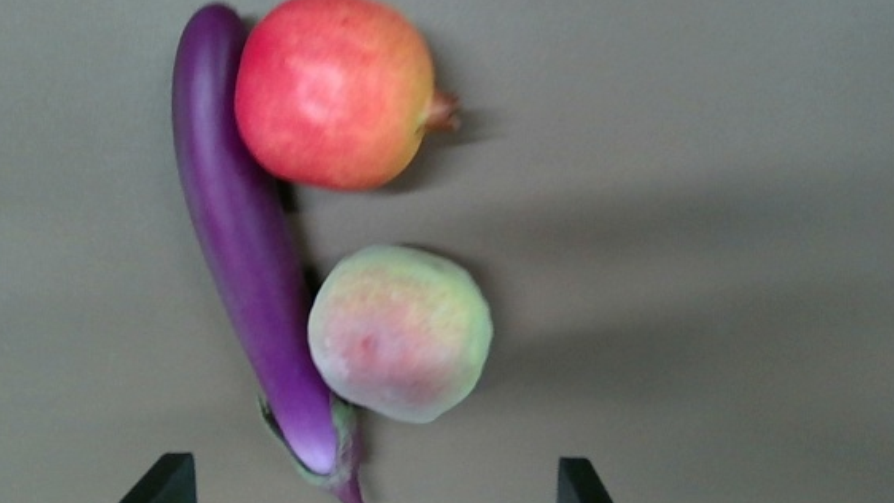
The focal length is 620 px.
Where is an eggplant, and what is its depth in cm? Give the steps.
Location: (233, 198)
Edges: (189, 19), (322, 486)
Size in the image = sqrt((322 - 189)^2 + (486 - 19)^2) = 486 px
Actual size: about 22.1 cm
Distance = focal length * actual size / size in the image = 620 * 22.1 / 486 = 28.2 cm
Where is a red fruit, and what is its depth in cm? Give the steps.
Location: (339, 102)
Edges: (270, 13), (399, 171)
Size in the image = sqrt((399 - 270)^2 + (171 - 13)^2) = 204 px
Actual size: about 7.4 cm
Distance = focal length * actual size / size in the image = 620 * 7.4 / 204 = 22.5 cm
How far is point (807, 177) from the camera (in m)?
0.279
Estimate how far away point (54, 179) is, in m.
0.308
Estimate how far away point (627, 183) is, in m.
0.286
